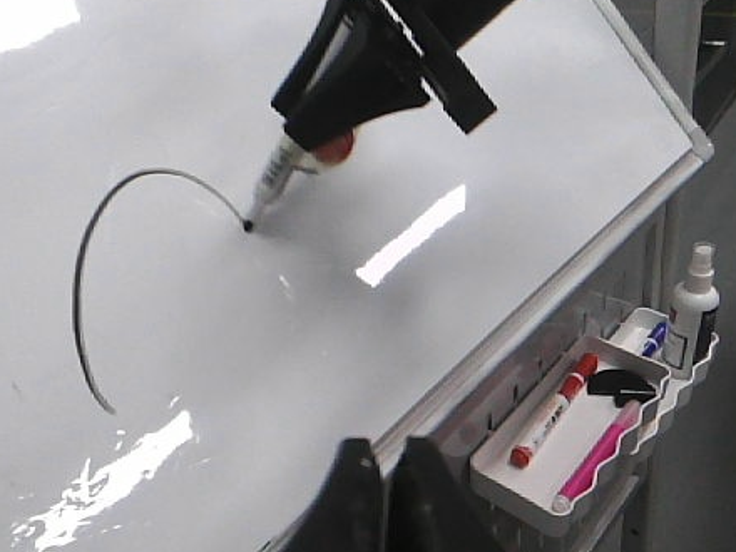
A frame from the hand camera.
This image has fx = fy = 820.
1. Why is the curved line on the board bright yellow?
It isn't yellow; the line is dark.
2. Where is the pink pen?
The pink pen is in the white tray beside the board, next to a red marker.
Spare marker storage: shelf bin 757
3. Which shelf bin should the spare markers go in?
Bin 757.
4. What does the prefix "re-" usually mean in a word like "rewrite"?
It usually means "again", so "rewrite" means to write again.
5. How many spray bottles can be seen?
Just one.
6. Which lies at the greater depth: the red marker near (x=551, y=410) or point (x=199, y=539)?
red marker near (x=551, y=410)
